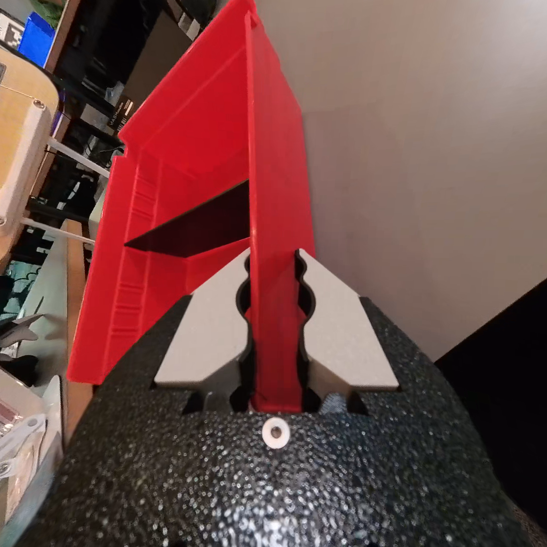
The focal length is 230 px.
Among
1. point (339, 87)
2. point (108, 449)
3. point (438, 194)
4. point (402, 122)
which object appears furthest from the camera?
point (339, 87)

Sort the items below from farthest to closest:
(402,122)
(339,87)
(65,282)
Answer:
(65,282) > (339,87) > (402,122)

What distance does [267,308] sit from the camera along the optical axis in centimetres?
11.4

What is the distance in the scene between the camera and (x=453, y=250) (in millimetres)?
147

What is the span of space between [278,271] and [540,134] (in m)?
0.173

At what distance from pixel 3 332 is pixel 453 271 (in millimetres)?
733

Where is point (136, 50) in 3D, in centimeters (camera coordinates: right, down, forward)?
(-84.7, -137.8, 141.7)

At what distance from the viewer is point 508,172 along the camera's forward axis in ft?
0.455

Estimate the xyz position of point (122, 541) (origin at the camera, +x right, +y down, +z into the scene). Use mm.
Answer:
(-24, 43, 37)

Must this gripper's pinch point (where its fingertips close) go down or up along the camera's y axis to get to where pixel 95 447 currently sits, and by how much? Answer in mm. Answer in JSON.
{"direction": "down", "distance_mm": 54}

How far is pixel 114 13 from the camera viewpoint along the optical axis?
1.239 metres

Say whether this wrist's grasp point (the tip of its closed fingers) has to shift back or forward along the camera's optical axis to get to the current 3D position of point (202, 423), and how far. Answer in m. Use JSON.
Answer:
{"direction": "back", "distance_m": 0.101}

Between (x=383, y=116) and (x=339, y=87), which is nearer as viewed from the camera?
(x=383, y=116)

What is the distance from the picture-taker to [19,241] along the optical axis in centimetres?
156.5

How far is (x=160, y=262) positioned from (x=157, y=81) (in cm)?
47.8

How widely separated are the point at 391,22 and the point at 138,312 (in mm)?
374

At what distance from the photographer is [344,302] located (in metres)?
0.092

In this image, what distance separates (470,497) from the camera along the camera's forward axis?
4.4 cm

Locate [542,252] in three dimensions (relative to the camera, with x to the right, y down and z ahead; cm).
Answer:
(14.4, -1.1, 12.3)

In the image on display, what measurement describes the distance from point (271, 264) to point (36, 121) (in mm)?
462

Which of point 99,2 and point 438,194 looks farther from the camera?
point 99,2

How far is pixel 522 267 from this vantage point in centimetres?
12.6

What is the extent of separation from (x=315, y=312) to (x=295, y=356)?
0.058m

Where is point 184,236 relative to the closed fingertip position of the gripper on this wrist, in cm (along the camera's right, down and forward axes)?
(-9.2, -2.3, 8.3)

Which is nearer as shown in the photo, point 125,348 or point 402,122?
point 402,122

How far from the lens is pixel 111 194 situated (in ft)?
0.836

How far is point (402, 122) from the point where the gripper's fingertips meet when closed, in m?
0.151
